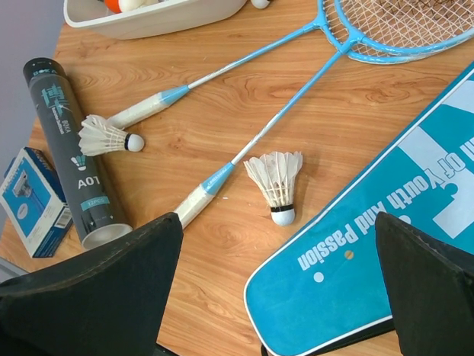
If a vertical line swept across the image from left to right, which would it hit last: the white racket handle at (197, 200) or the shuttlecock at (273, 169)? -> the shuttlecock
After swapping the positions of the shuttlecock and the white racket handle in an editor, which side of the shuttlecock is the white racket handle on, right or left? -> right
